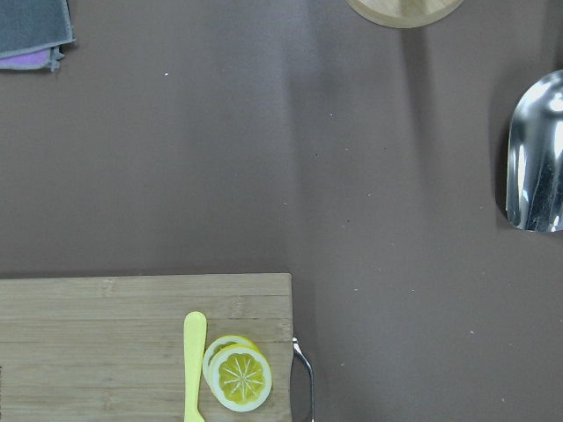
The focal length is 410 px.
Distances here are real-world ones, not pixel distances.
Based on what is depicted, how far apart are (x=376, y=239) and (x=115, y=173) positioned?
283 mm

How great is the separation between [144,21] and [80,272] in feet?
0.921

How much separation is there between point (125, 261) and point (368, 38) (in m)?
0.345

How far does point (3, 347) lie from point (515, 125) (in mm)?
549

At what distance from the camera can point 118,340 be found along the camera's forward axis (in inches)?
16.09

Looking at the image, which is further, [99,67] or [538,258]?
[99,67]

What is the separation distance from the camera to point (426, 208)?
0.406m

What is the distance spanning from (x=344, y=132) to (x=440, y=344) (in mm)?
231

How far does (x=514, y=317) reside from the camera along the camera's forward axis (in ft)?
1.291

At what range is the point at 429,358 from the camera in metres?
0.398

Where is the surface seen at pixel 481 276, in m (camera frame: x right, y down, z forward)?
(0.196, 0.064, 0.398)

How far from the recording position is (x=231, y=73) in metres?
0.433

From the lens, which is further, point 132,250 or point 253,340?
point 132,250

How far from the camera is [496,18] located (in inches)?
16.17

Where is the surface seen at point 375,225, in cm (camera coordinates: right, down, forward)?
(9.5, 1.5, 41.0)

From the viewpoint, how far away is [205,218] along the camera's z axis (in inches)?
16.76

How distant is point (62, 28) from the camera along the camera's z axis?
0.446m

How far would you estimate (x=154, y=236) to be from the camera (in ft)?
1.409

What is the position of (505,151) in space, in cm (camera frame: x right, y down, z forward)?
(22.2, -5.9, 40.3)

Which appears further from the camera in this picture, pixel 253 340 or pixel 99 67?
pixel 99 67

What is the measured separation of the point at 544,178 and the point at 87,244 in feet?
1.509
